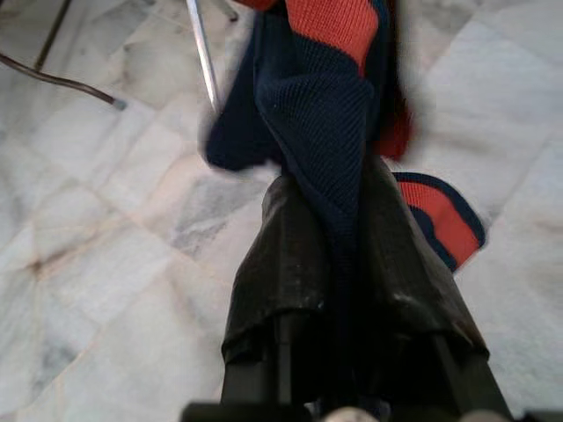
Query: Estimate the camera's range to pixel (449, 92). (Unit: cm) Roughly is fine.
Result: 88
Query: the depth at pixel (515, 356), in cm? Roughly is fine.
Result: 62
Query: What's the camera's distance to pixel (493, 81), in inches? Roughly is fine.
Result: 35
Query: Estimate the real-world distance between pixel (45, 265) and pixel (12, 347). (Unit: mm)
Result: 188
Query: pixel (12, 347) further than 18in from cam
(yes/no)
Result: yes
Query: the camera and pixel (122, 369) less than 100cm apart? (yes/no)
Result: yes
